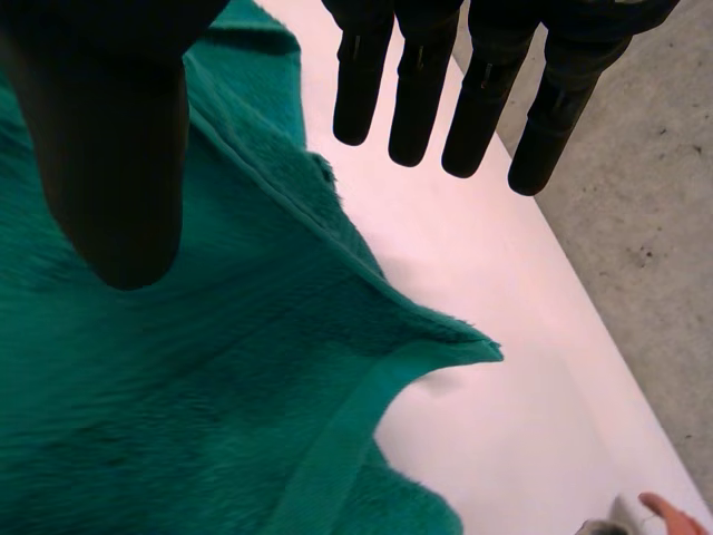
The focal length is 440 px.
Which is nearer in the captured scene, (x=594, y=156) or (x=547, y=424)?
(x=547, y=424)

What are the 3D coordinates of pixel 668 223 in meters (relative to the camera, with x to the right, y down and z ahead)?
(0.347, -0.044, 0.476)

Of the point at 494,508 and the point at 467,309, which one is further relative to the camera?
the point at 467,309

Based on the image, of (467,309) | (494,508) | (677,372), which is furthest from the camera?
(677,372)

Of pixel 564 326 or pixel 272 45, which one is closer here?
pixel 272 45

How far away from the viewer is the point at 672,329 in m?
0.474

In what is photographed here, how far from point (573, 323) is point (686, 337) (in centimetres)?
13.6

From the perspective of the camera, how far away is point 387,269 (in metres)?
0.277

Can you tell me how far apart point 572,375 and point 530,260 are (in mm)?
124

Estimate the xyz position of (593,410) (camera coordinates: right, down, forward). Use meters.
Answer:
(0.204, 0.125, 0.370)

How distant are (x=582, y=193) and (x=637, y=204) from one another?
6.3 cm

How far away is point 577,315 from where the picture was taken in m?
0.467

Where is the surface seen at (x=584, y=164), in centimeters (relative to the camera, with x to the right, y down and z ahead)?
(28.6, -12.3, 53.7)

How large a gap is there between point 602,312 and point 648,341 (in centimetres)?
5.6

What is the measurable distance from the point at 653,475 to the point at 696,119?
1.183 feet

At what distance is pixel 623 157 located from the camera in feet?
1.664

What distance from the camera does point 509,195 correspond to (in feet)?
1.701

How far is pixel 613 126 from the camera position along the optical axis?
0.514 m

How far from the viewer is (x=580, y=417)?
0.348m

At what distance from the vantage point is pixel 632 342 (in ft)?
1.641

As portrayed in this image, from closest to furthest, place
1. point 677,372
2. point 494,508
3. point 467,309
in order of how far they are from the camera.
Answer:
point 494,508 < point 467,309 < point 677,372

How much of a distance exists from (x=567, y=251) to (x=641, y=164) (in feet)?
0.413

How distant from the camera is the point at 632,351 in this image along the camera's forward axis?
500 millimetres
